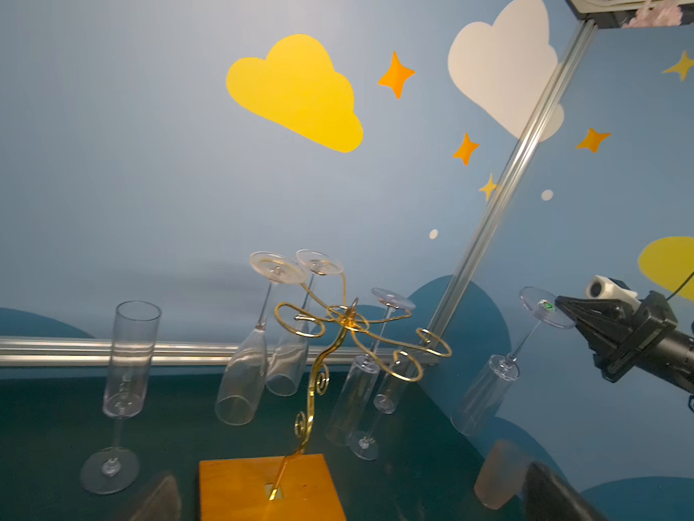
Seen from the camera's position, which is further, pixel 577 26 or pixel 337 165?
pixel 577 26

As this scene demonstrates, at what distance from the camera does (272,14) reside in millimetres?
496

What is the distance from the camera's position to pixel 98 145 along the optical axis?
1.526ft

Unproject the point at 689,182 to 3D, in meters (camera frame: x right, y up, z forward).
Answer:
(0.611, 0.129, 0.616)

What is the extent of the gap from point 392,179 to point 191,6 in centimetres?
42.1

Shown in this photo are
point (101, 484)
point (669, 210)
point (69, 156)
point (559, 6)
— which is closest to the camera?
point (101, 484)

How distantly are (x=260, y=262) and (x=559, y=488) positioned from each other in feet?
1.11

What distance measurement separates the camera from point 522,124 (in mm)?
827

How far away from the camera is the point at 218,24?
472mm

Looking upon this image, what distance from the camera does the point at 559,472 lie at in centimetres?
69.5

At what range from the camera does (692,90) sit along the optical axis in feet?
2.08

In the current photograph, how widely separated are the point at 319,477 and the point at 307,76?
600mm

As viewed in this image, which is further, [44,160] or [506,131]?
[506,131]

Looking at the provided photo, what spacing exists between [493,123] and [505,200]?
183 millimetres

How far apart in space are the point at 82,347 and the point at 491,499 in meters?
0.78

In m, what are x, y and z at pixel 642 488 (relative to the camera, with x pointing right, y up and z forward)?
(0.536, -0.385, 0.593)

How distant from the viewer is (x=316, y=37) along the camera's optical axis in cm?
53.7

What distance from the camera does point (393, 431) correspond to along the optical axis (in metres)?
0.74

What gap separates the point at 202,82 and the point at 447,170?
0.52 meters

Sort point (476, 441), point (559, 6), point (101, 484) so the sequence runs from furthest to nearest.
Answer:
point (476, 441) → point (559, 6) → point (101, 484)

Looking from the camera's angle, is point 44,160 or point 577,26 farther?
point 577,26

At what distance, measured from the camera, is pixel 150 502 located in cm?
8.0

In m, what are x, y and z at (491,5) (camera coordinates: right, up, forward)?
(0.268, 0.438, 0.658)
